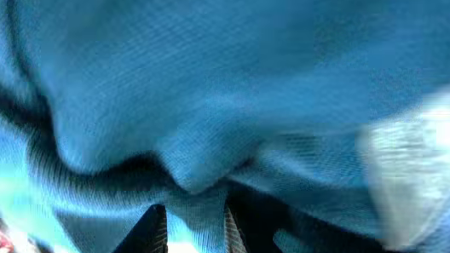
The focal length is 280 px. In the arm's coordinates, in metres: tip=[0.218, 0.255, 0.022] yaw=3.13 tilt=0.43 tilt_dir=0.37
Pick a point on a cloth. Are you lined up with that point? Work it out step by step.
Cloth: pixel (148, 82)
Where the gripper would land: (201, 213)
Error right in the picture ≈ -0.016 m
Error up in the picture ≈ 0.047 m
Picture right, in the arm's axes = (cos(yaw), sin(yaw)) = (cos(3.13), sin(3.13)) = (-1.000, 0.012)
Picture up, in the arm's axes = (-sin(yaw), cos(yaw)) = (-0.012, -1.000)
Move = error right × picture right + error up × picture up = -0.016 × (-1.000, 0.012) + 0.047 × (-0.012, -1.000) = (0.015, -0.047) m
New position = tip + move = (0.218, 0.255) + (0.015, -0.047) = (0.233, 0.208) m
Distance to move = √(0.015² + (-0.047)²) = 0.049 m
Lined up (within 0.02 m)? 0.049 ≥ 0.02, so no
